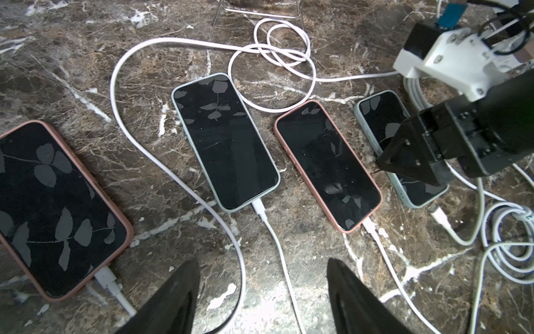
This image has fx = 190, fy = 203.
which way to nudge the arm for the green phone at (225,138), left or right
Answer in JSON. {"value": "left"}
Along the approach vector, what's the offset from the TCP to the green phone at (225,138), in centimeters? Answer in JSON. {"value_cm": 13.8}
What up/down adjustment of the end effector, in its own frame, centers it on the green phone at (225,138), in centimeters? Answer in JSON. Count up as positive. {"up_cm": 1.5}
